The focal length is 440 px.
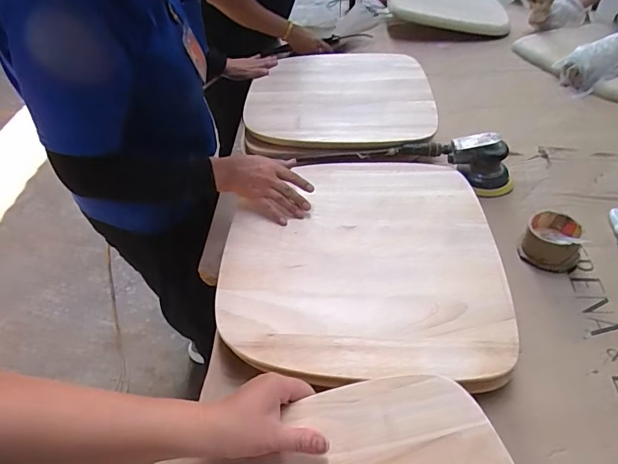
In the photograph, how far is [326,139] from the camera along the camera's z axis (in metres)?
0.865

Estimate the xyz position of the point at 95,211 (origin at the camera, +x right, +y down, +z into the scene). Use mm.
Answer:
(-403, -39, 830)

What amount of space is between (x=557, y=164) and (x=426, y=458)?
2.416ft

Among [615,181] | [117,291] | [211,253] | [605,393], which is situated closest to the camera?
[605,393]

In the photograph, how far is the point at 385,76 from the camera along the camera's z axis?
3.398 feet

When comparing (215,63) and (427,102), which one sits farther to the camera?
(215,63)

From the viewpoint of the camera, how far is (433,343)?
55.7 cm

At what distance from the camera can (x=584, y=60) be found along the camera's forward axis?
3.648 feet

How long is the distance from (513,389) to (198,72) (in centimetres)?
72.2

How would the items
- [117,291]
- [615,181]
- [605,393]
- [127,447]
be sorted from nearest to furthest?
1. [127,447]
2. [605,393]
3. [615,181]
4. [117,291]

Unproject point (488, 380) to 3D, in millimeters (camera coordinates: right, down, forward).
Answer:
(217, 180, 533)

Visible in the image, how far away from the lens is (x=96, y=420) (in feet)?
1.178

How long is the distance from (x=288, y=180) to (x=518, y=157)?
0.497 meters

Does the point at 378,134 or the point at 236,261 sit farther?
the point at 378,134

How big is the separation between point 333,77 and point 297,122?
23.4cm

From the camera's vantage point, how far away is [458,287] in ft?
2.031

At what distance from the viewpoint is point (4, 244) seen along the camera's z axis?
2.035 metres

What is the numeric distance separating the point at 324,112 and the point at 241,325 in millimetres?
525

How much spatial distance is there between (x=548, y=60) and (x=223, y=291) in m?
1.125

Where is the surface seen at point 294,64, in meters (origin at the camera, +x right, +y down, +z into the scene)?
(-0.036, -0.422, 1.110)

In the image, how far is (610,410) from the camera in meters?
0.549

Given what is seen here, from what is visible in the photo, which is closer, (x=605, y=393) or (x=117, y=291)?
(x=605, y=393)

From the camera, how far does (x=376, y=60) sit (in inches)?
43.32
